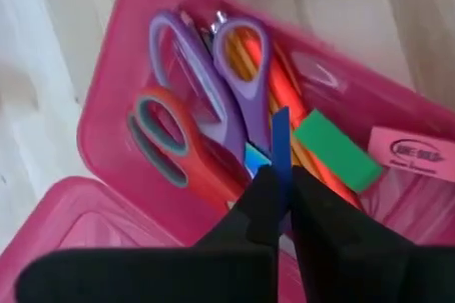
Width of the green eraser at (320, 136) please. (in mm) Format: JSON
=> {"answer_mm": 19}
How big is the green eraser at (320, 136) along its longest side, in mm? Format: JSON
=> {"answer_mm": 48}
